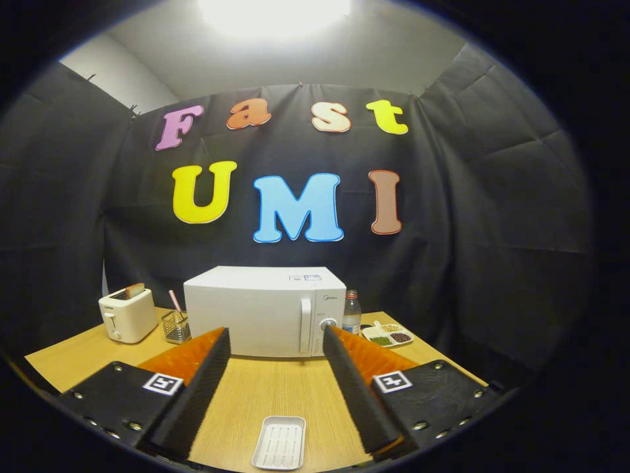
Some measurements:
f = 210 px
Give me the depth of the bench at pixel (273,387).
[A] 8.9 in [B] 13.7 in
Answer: B
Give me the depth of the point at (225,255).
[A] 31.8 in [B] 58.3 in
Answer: A
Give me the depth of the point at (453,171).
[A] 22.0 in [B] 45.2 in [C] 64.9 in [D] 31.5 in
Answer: D
